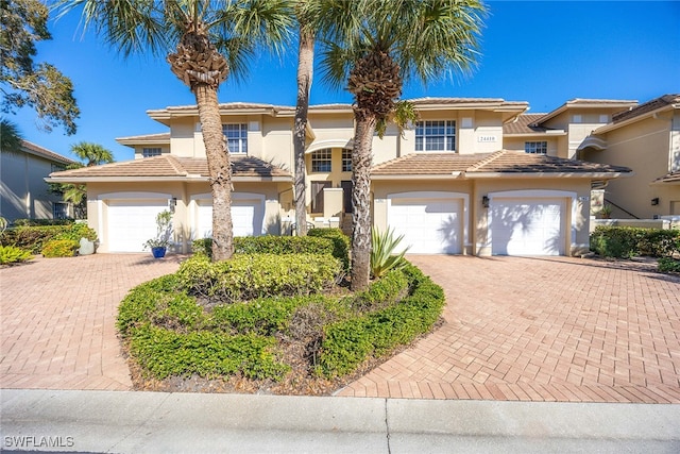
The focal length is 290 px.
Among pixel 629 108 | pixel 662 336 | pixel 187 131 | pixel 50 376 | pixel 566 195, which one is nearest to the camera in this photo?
pixel 50 376

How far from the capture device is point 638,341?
470 centimetres

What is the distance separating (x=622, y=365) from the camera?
4.02 m

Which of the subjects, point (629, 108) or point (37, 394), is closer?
point (37, 394)

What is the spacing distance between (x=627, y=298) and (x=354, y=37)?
8.65 metres

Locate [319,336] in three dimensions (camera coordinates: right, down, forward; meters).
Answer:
(-0.31, 1.63, 4.27)

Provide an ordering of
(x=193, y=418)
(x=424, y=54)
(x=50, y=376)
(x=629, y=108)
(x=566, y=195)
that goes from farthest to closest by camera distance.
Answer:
1. (x=629, y=108)
2. (x=566, y=195)
3. (x=424, y=54)
4. (x=50, y=376)
5. (x=193, y=418)

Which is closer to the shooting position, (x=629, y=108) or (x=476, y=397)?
(x=476, y=397)

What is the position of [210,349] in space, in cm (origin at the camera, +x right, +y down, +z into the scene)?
(-164, 155, 365)

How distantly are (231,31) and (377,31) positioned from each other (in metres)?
4.08

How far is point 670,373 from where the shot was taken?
3824mm

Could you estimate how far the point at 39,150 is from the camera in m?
20.9

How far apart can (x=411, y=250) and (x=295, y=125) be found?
7.23m

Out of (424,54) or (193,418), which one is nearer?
(193,418)

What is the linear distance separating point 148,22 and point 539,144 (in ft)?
77.6

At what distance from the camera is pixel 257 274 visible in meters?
5.66

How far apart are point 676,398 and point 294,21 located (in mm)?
9796

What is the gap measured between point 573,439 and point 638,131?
23.3 m

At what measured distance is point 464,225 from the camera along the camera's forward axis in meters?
12.6

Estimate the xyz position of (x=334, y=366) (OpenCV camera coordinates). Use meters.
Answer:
(-0.07, 1.73, 3.57)

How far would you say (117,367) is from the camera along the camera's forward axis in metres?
4.01

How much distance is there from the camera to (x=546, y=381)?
364 centimetres

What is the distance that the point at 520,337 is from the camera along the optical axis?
4.86 meters
